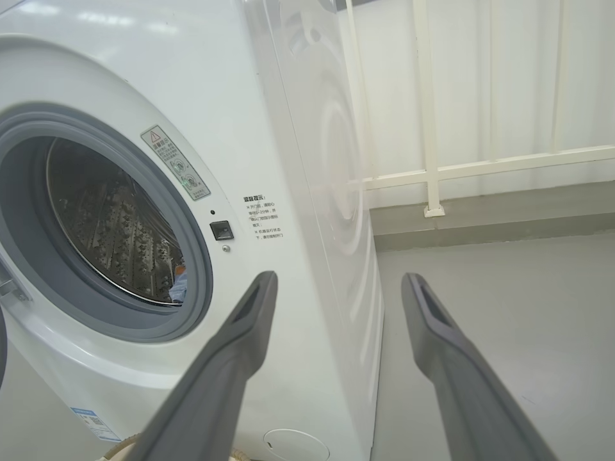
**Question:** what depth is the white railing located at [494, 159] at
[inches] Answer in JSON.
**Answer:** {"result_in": 43.8}

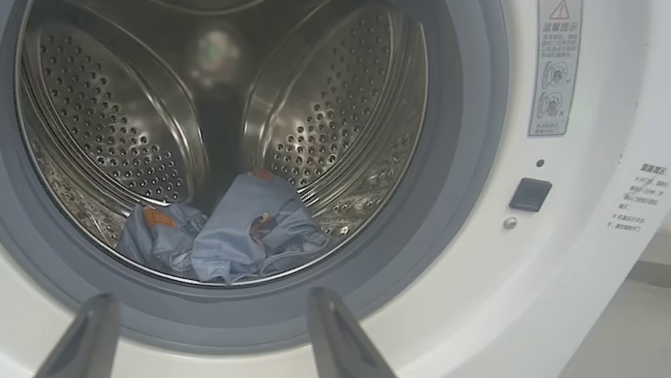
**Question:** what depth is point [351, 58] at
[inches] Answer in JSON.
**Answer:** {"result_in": 25.3}

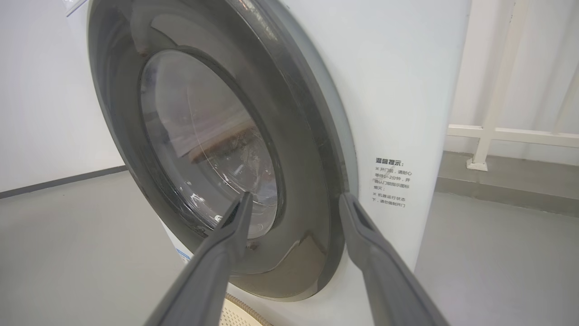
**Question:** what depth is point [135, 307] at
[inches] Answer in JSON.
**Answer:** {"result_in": 25.9}

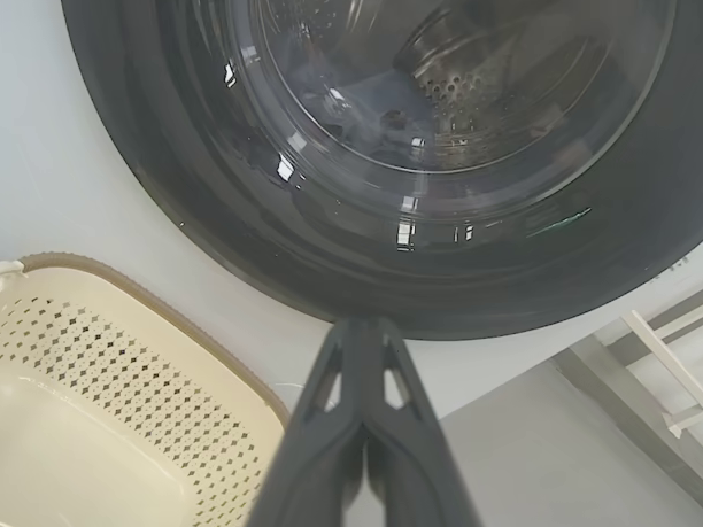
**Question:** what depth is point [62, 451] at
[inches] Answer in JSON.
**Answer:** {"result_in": 20.6}

